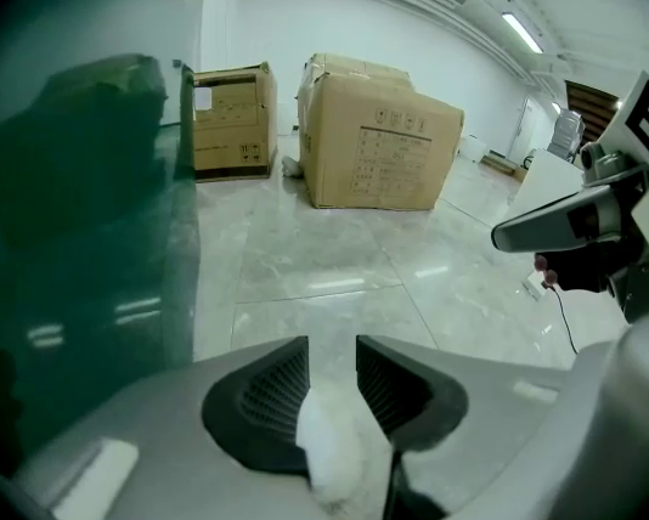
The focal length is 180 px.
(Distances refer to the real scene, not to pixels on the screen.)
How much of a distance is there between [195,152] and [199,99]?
0.250 m

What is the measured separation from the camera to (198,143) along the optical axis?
26.23 inches

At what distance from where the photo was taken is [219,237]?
502 mm

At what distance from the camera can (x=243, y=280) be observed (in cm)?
40.4

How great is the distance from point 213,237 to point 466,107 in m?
4.600

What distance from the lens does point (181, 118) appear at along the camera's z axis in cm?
23.3

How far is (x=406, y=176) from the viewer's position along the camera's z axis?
60.2 centimetres

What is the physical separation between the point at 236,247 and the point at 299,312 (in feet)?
0.873

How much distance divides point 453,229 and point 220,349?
0.848 metres

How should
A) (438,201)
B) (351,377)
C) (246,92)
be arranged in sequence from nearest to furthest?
1. (351,377)
2. (246,92)
3. (438,201)

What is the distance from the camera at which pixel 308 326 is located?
1.123 feet

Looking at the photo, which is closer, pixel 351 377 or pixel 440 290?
pixel 351 377

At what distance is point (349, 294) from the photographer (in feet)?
1.319

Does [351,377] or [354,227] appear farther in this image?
[354,227]

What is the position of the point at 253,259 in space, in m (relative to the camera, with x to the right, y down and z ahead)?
(-0.181, 0.000, 0.454)

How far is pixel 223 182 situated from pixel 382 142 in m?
0.747

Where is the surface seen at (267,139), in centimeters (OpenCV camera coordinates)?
(-26.3, -55.3, 72.8)

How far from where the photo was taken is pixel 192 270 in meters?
0.341

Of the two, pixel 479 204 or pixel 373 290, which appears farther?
pixel 479 204

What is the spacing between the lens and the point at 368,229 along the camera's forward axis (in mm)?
591

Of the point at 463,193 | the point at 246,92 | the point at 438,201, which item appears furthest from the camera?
the point at 463,193

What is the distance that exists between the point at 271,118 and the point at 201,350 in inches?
37.99

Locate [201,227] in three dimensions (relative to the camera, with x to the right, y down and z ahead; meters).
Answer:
(-0.401, -0.100, 0.530)
